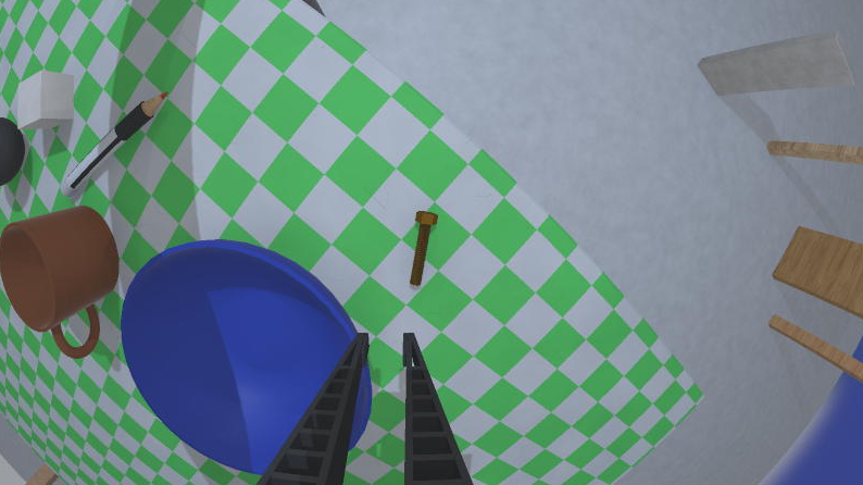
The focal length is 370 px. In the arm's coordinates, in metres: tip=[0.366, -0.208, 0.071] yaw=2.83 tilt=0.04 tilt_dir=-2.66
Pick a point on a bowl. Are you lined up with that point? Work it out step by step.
Bowl: pixel (234, 347)
Where the gripper would land: (391, 257)
Gap right in the image ≈ -0.127 m
Gap up in the image ≈ -0.071 m
Image right, in the arm's axes = (cos(yaw), sin(yaw)) = (cos(2.83), sin(2.83)) = (-0.952, 0.307)
Image up, in the arm's axes = (-sin(yaw), cos(yaw)) = (-0.307, -0.952)
Move = gap right · image right + gap up · image up = -0.127 · (-0.952, 0.307) + (-0.071) · (-0.307, -0.952) = (0.143, 0.029) m
Target = tip + move = (0.366, -0.208) + (0.143, 0.029) = (0.509, -0.179) m
Length of the move = √(0.143² + 0.029²) = 0.146 m
Lined up (within 0.02 m)? 0.146 ≥ 0.02, so no
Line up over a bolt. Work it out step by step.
Bolt: pixel (422, 245)
Where the gripper would land: (391, 257)
Gap right in the image ≈ 0.021 m
Gap up in the image ≈ 0.011 m
Image right, in the arm's axes = (cos(yaw), sin(yaw)) = (cos(2.83), sin(2.83)) = (-0.952, 0.307)
Image up, in the arm's axes = (-sin(yaw), cos(yaw)) = (-0.307, -0.952)
Move = gap right · image right + gap up · image up = 0.021 · (-0.952, 0.307) + 0.011 · (-0.307, -0.952) = (-0.023, -0.004) m
Target = tip + move = (0.366, -0.208) + (-0.023, -0.004) = (0.343, -0.212) m
Length of the move = √((-0.023)² + (-0.004)²) = 0.023 m
Lined up before moving (within 0.02 m)? 0.023 ≥ 0.02, so no
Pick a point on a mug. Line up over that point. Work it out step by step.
Mug: pixel (70, 265)
Where the gripper would land: (391, 257)
Gap right in the image ≈ -0.235 m
Gap up in the image ≈ 0.009 m (measured parallel to the ground, though from here the point appears below the landing spot)
Image right, in the arm's axes = (cos(yaw), sin(yaw)) = (cos(2.83), sin(2.83)) = (-0.952, 0.307)
Image up, in the arm's axes = (-sin(yaw), cos(yaw)) = (-0.307, -0.952)
Move = gap right · image right + gap up · image up = -0.235 · (-0.952, 0.307) + 0.009 · (-0.307, -0.952) = (0.221, -0.081) m
Target = tip + move = (0.366, -0.208) + (0.221, -0.081) = (0.587, -0.289) m
Length of the move = √(0.221² + (-0.081)²) = 0.235 m
Lined up before moving (within 0.02 m)? 0.235 ≥ 0.02, so no
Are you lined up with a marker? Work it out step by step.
Marker: pixel (111, 144)
Where the gripper would land: (391, 257)
Gap right in the image ≈ -0.215 m
Gap up in the image ≈ 0.094 m
Image right, in the arm's axes = (cos(yaw), sin(yaw)) = (cos(2.83), sin(2.83)) = (-0.952, 0.307)
Image up, in the arm's axes = (-sin(yaw), cos(yaw)) = (-0.307, -0.952)
Move = gap right · image right + gap up · image up = -0.215 · (-0.952, 0.307) + 0.094 · (-0.307, -0.952) = (0.176, -0.155) m
Target = tip + move = (0.366, -0.208) + (0.176, -0.155) = (0.542, -0.363) m
Length of the move = √(0.176² + (-0.155)²) = 0.235 m
Lined up (within 0.02 m)? 0.235 ≥ 0.02, so no
